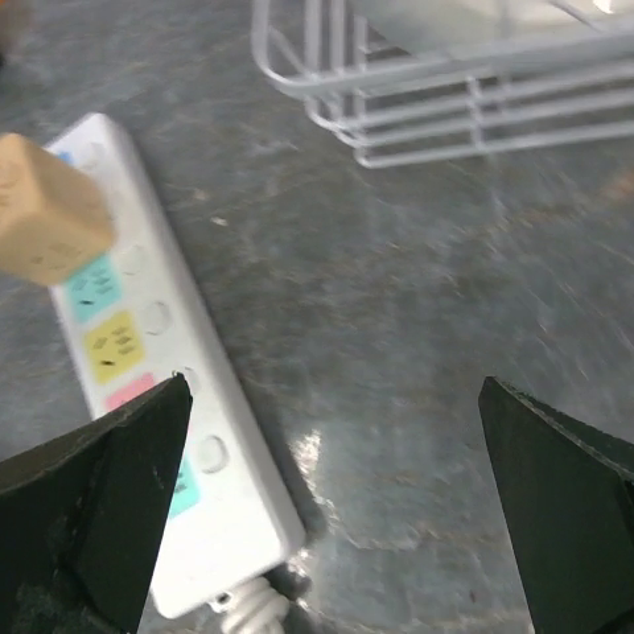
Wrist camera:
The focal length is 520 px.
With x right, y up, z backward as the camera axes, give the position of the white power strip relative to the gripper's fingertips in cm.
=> -11.4, 1.7, -14.3
